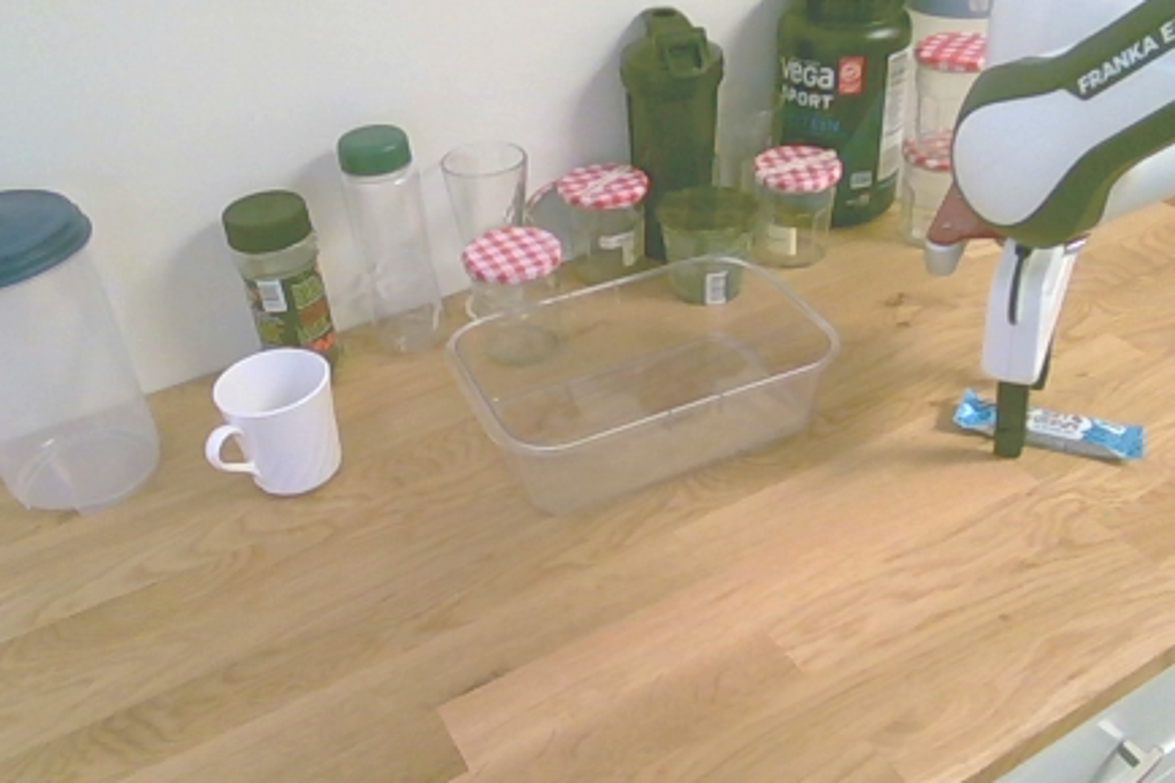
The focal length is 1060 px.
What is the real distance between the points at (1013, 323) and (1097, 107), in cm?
19.3
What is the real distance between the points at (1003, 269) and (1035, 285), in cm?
2.3
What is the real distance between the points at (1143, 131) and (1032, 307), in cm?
18.8
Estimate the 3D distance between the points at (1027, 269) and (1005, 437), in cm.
16.0
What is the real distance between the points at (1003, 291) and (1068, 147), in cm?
15.8
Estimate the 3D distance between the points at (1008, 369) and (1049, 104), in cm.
21.1
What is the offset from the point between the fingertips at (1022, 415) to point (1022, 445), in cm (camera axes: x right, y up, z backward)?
-1.7, -2.1, 4.2
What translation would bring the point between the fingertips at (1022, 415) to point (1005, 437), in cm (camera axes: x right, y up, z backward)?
-2.8, -1.5, 4.0
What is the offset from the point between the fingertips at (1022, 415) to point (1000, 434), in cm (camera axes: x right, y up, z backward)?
-3.2, -1.3, 4.0
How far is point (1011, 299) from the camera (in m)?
0.648
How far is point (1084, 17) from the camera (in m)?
0.595
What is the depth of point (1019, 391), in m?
0.733
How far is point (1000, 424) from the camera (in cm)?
76.3
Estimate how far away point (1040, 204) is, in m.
0.536
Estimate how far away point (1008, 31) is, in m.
0.625
